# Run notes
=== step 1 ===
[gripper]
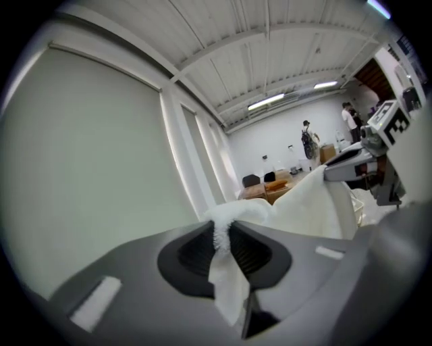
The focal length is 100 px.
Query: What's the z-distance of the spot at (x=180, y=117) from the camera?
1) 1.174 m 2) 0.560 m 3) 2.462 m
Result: 1
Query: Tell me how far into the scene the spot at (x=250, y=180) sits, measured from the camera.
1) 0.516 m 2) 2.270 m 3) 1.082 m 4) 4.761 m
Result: 2
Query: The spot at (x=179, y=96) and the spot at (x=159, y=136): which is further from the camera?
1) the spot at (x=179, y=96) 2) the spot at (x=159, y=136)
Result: 1
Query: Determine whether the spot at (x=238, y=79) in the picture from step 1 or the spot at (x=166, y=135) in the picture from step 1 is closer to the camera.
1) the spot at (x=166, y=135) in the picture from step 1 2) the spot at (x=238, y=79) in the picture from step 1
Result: 1
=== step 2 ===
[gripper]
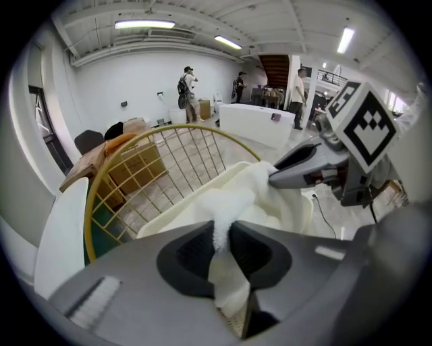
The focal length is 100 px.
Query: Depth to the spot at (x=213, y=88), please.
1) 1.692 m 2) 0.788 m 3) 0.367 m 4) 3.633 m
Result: 4
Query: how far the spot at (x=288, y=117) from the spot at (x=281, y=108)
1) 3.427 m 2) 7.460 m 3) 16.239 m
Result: 1
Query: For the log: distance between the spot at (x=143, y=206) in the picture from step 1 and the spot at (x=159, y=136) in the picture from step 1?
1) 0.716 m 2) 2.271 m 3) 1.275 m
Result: 1
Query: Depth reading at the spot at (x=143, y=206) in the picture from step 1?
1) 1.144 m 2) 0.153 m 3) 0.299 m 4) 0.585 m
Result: 4
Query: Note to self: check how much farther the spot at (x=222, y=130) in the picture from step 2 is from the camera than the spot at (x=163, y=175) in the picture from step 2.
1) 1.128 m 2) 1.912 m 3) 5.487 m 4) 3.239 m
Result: 1
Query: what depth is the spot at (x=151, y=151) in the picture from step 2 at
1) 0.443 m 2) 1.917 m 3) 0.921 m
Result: 3
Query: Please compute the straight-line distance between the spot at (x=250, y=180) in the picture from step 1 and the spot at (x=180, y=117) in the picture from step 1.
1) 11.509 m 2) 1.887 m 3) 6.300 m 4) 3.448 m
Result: 2
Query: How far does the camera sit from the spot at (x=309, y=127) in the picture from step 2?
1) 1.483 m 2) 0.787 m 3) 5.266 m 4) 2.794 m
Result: 4
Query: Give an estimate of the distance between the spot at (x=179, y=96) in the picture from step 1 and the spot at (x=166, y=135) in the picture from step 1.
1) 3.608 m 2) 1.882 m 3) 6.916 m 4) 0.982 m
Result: 4
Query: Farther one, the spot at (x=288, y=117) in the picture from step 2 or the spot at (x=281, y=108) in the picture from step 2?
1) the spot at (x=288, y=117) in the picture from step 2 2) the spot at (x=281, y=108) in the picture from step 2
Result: 2
